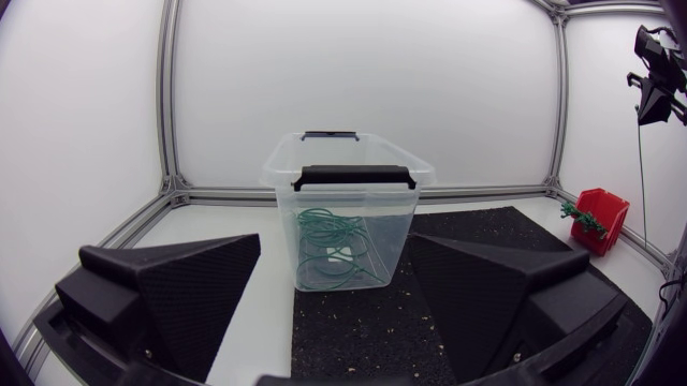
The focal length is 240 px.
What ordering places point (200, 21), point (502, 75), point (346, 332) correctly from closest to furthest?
point (346, 332) < point (200, 21) < point (502, 75)

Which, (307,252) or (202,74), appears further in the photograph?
(202,74)

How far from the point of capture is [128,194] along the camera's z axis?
0.398 m

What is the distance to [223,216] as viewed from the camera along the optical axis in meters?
0.532

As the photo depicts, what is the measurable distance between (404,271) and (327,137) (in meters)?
0.297

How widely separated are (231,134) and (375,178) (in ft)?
1.561

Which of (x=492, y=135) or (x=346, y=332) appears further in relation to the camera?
(x=492, y=135)

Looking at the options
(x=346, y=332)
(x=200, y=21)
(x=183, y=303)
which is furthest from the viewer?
(x=200, y=21)

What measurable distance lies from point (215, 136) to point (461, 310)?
2.103ft

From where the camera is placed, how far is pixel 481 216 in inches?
20.83

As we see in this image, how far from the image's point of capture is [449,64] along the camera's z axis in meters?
0.570

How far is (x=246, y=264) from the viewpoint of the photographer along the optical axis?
9.1 cm

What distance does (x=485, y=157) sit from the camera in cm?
66.4

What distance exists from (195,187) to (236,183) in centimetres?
12.2

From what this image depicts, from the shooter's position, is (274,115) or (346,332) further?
(274,115)

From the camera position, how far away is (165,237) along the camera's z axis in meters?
0.412

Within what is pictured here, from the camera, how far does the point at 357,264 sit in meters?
0.293

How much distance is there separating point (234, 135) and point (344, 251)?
0.446 meters

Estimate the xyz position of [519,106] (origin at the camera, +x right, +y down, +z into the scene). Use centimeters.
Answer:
(62.5, -22.9, 62.2)

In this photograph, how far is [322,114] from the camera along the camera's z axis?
58.8cm

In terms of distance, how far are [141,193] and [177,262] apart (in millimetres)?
580

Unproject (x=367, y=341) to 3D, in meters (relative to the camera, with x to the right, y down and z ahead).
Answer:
(0.038, 0.187, 0.225)

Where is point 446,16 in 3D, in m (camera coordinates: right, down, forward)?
(0.315, -0.443, 0.523)
